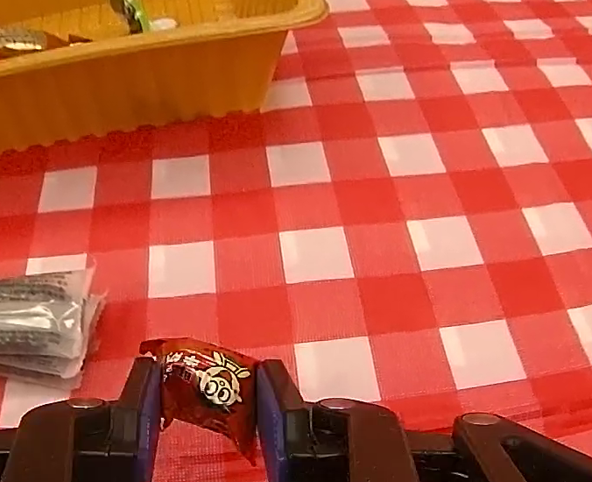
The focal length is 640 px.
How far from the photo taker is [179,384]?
13.2cm

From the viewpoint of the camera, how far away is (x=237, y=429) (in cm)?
13.0

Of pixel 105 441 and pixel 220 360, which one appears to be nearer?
pixel 105 441

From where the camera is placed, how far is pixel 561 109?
33.3 cm

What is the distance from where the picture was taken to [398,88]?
1.138 feet

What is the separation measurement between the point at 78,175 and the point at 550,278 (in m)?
0.224

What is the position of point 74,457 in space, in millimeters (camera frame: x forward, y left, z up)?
(78, 28, -29)

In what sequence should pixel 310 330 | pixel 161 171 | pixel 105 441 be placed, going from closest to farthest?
1. pixel 105 441
2. pixel 310 330
3. pixel 161 171

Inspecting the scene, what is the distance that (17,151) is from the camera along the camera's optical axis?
321 millimetres

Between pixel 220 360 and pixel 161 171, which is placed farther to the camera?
pixel 161 171

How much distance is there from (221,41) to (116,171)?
8.1 cm

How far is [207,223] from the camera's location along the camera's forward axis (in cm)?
28.5

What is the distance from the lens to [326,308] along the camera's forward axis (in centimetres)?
25.3

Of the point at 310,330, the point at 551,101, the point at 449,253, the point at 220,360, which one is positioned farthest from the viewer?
the point at 551,101

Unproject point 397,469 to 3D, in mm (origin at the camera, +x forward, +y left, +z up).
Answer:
(79, -13, -29)

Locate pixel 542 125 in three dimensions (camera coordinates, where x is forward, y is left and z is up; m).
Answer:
(0.325, -0.131, 0.059)

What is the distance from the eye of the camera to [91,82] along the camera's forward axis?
0.288m

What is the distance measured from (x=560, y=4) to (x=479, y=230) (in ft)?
0.775

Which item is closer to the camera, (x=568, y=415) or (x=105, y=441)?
(x=105, y=441)

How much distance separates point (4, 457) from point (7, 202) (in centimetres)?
24.2

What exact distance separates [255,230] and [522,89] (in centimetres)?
17.7

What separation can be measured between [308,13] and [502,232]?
5.03 inches

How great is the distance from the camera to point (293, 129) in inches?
12.84
